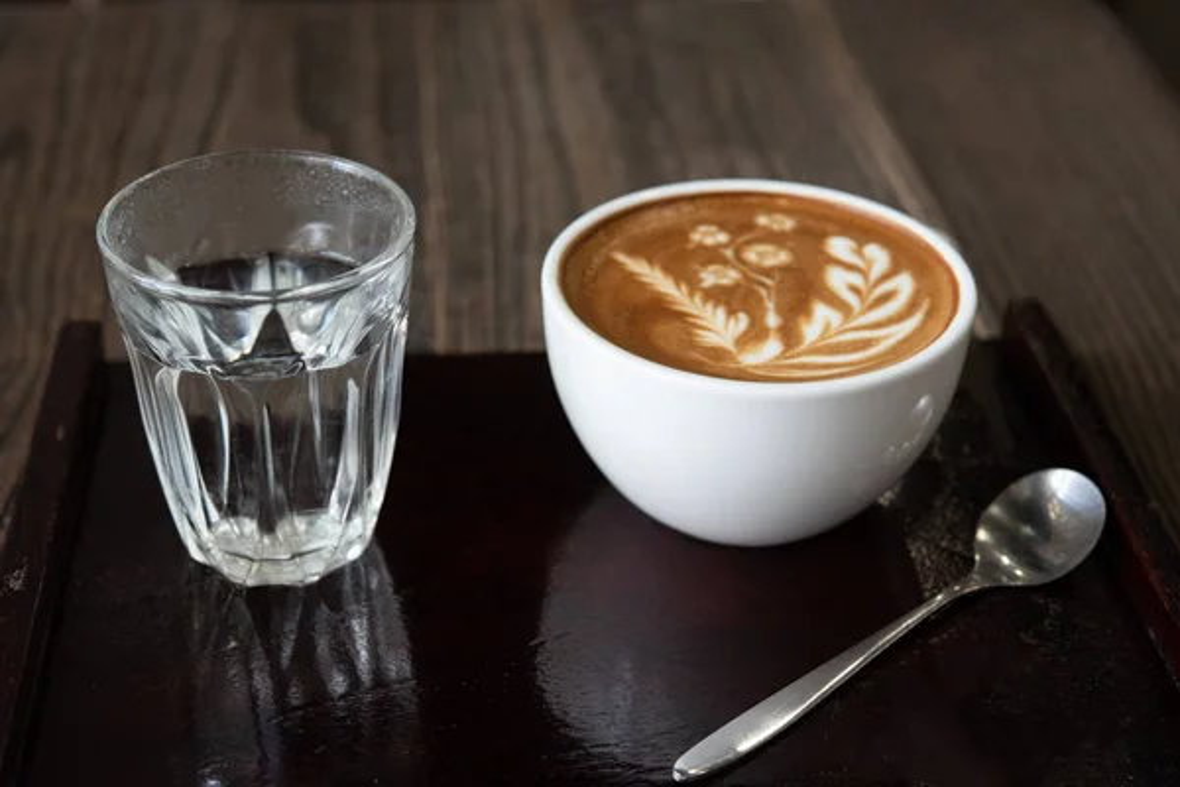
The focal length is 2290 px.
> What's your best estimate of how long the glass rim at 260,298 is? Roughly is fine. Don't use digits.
seven centimetres
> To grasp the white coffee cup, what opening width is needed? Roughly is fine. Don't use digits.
nine centimetres
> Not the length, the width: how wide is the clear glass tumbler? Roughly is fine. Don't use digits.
seven centimetres
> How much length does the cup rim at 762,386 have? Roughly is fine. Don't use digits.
ten centimetres
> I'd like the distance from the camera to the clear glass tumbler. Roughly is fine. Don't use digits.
fifty-four centimetres
